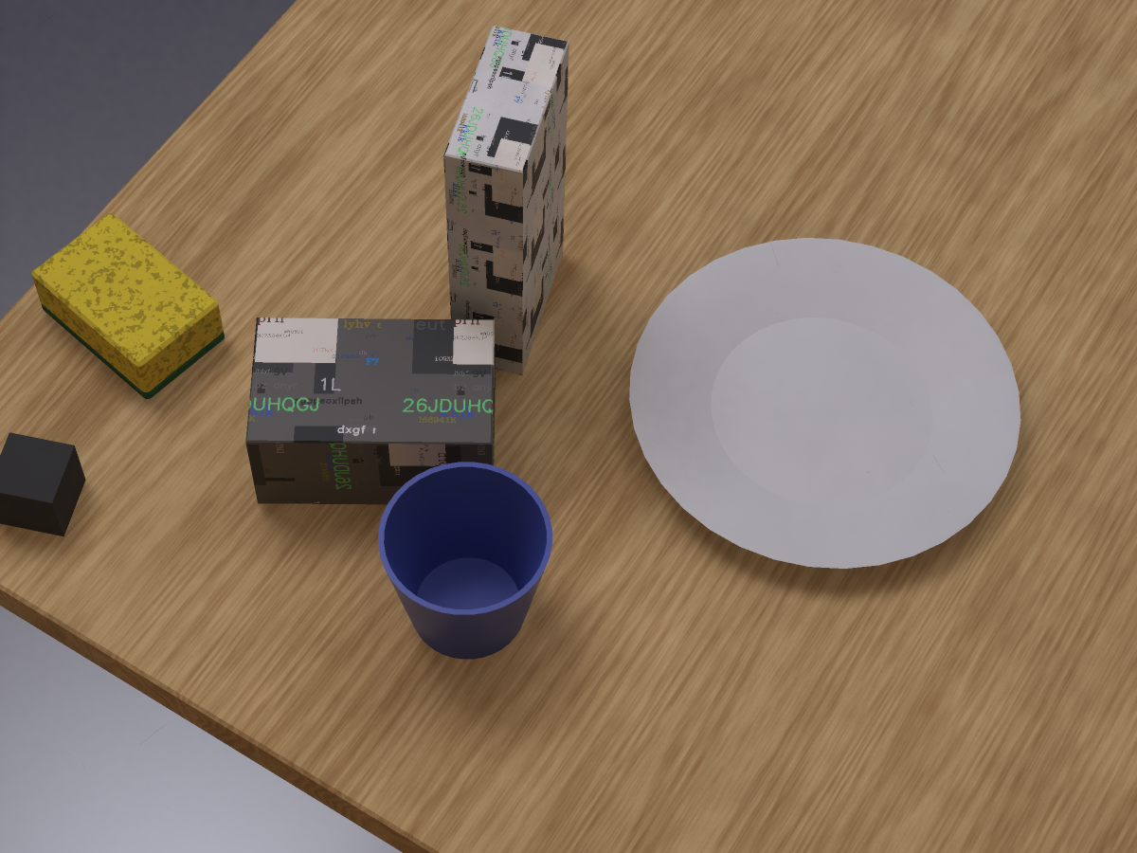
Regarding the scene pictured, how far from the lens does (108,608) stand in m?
1.199

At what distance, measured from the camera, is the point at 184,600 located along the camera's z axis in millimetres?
1203

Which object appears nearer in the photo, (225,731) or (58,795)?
(225,731)

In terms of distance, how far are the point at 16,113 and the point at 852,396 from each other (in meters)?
1.448

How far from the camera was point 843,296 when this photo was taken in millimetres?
1306

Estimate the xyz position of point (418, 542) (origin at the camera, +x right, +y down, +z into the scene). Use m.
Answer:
(-0.080, 0.062, 1.185)

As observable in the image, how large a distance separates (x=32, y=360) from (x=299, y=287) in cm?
15.9

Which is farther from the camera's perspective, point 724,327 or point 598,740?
point 724,327

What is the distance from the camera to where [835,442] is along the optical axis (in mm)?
1259

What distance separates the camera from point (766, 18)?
143.0 cm

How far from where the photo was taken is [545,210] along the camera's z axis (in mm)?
1223

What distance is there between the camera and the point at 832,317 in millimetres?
1303

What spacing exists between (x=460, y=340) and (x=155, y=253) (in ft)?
0.643

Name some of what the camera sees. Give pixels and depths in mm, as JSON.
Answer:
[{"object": "sponge", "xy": [129, 305], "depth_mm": 1259}, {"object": "cube", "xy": [39, 483], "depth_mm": 1196}]

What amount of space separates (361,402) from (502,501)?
9.5 cm

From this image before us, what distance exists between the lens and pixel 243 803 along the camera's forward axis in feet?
6.687

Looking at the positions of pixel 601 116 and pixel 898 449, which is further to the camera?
pixel 601 116

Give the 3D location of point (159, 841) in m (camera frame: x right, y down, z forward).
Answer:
(-0.370, 0.375, 2.017)
